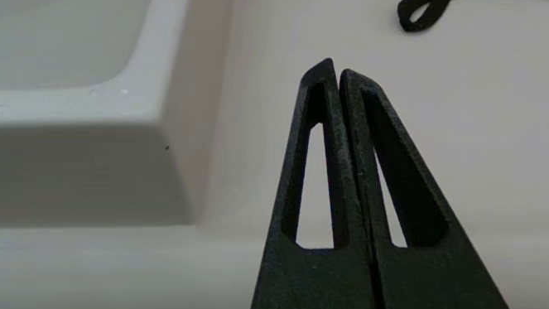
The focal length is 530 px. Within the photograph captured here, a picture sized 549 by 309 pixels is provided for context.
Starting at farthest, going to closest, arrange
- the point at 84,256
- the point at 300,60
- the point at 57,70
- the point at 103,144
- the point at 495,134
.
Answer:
the point at 57,70 > the point at 300,60 > the point at 495,134 > the point at 84,256 > the point at 103,144

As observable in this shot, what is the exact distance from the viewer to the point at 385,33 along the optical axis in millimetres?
280

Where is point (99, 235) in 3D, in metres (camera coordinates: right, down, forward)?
(-0.065, 0.030, 0.207)

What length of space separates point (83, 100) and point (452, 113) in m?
0.158

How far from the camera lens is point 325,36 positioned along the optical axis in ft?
0.921

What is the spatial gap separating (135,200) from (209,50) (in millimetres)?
79

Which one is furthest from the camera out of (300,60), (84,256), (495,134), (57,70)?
(57,70)

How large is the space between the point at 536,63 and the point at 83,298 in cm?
22.9

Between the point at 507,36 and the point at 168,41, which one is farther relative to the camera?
the point at 507,36

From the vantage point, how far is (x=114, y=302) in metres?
0.191

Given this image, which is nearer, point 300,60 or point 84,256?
point 84,256

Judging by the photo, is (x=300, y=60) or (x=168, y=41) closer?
(x=168, y=41)

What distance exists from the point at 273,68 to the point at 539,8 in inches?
6.09

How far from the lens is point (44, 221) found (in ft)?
0.687

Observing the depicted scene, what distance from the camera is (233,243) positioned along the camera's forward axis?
19.9cm

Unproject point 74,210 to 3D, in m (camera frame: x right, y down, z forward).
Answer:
(-0.074, 0.020, 0.205)

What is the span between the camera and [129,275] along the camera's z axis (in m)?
0.195

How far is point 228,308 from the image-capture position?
187mm

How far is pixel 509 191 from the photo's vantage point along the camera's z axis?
21.4cm

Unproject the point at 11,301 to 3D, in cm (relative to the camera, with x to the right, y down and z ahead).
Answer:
(-9.0, 5.0, 19.4)

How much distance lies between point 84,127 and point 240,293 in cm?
7.6

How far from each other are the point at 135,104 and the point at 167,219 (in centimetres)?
5.1

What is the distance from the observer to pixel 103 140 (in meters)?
0.180
